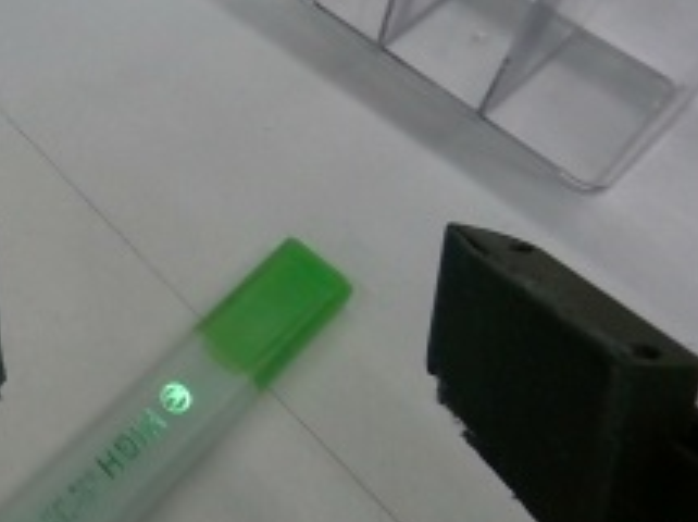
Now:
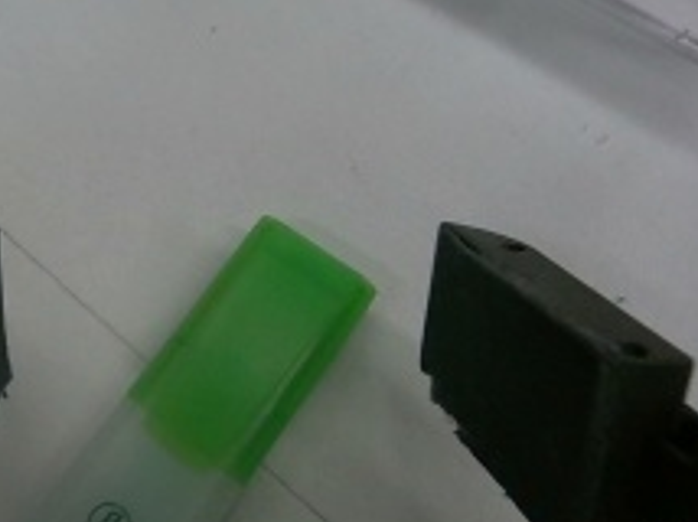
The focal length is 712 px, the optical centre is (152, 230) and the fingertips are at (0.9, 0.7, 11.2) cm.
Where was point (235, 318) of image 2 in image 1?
[266, 290]
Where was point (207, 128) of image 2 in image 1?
[256, 188]
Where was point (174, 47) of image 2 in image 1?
[240, 136]
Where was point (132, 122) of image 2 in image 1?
[208, 178]
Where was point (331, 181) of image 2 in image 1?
[333, 229]
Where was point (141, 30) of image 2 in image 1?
[220, 123]
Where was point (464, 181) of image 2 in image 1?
[418, 243]
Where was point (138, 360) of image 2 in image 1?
[197, 320]
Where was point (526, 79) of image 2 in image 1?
[463, 185]
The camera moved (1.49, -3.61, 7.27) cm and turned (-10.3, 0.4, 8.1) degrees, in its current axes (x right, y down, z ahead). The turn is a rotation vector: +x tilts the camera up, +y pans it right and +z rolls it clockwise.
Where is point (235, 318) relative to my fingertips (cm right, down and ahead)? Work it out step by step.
Match in image 1: (266, 290)
Lens distortion: small
With the camera's turn undone = (266, 290) rotated by (10.3, -0.4, -8.1) degrees = (260, 146)
Disparity in y = 146 - 318 = -172 px
Pixels from centre = 146 - 230 = -84 px
Depth = (focal length * move down - pixels from centre * move ahead) / disparity = (712 * (-3.61) - (-84) * 7.27) / (-172) = (-2570.32 - (-610.68)) / (-172) = -1959.64 / (-172) = 11.4 cm
Right of the camera = (x - centre x) * depth / focal length = (235 - 152) * 11.4 / 712 = 1.3 cm
Down from the camera = (y - centre y) * depth / focal length = (318 - 230) * 11.4 / 712 = 1.4 cm
From the fingertips = (right, down, depth) - fingertips = (1.3, 1.4, 11.4) - (0.9, 0.7, 11.2) = (0.4, 0.7, 0.2) cm
Is that point where the fingertips would close? yes
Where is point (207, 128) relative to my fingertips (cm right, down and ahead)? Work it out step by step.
Match in image 1: (256, 188)
Lens distortion: small
With the camera's turn undone = (256, 188) rotated by (10.3, -0.4, -8.1) degrees = (238, 43)
Disparity in y = 43 - 128 = -85 px
Pixels from centre = 43 - 230 = -187 px
Depth = (focal length * move down - pixels from centre * move ahead) / disparity = (712 * (-3.61) - (-187) * 7.27) / (-85) = (-2570.32 - (-1359.49)) / (-85) = -1210.83 / (-85) = 14.2 cm
Right of the camera = (x - centre x) * depth / focal length = (207 - 152) * 14.2 / 712 = 1.1 cm
Down from the camera = (y - centre y) * depth / focal length = (128 - 230) * 14.2 / 712 = -2.0 cm
From the fingertips = (right, down, depth) - fingertips = (1.1, -2.0, 14.2) - (0.9, 0.7, 11.2) = (0.2, -2.7, 3.0) cm
Is that point where the fingertips would close? no
